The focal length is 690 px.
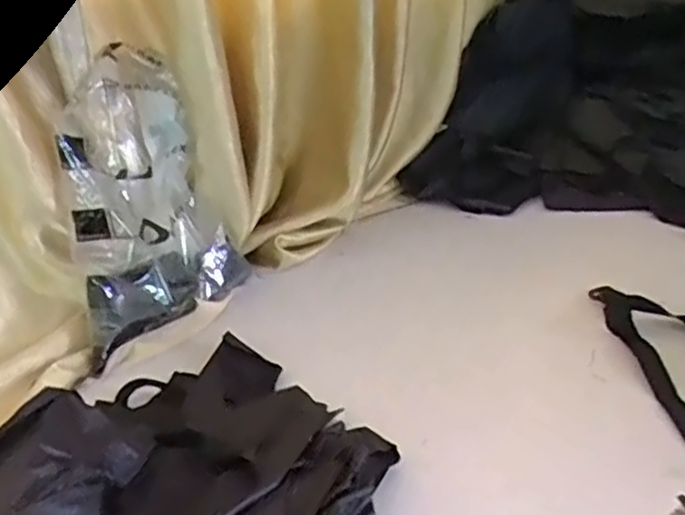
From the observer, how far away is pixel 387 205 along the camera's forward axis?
1159mm

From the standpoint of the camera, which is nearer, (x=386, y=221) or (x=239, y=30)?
(x=239, y=30)

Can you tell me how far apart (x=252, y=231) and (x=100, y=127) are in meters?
0.25

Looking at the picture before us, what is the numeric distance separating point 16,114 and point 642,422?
73.2 centimetres

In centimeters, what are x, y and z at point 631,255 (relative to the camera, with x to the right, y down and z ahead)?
(43.8, -0.3, 105.4)

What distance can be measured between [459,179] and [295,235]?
414 mm

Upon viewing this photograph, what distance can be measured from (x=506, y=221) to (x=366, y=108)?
0.34m

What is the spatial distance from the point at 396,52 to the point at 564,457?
668 millimetres

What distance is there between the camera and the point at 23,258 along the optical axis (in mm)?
881

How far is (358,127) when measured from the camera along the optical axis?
97.4 cm

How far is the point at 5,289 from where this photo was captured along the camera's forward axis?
35.22 inches

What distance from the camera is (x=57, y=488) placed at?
0.55 m

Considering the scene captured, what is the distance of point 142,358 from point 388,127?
1.724 ft

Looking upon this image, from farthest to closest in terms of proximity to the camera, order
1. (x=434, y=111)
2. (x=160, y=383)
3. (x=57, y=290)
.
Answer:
1. (x=434, y=111)
2. (x=57, y=290)
3. (x=160, y=383)

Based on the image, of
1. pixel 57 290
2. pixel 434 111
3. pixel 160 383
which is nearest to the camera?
pixel 160 383

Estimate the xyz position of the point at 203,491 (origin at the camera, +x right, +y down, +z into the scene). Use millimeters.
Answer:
(-113, 190, 565)

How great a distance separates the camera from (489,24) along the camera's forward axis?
3.420ft

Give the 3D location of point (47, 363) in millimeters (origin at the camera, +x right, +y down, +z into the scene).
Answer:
(-366, 131, 862)

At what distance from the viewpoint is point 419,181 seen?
1180 millimetres

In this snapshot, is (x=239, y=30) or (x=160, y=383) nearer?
(x=160, y=383)

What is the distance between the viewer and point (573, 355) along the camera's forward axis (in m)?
0.84

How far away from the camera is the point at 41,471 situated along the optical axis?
1.842ft

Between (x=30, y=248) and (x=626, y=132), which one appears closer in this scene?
(x=30, y=248)
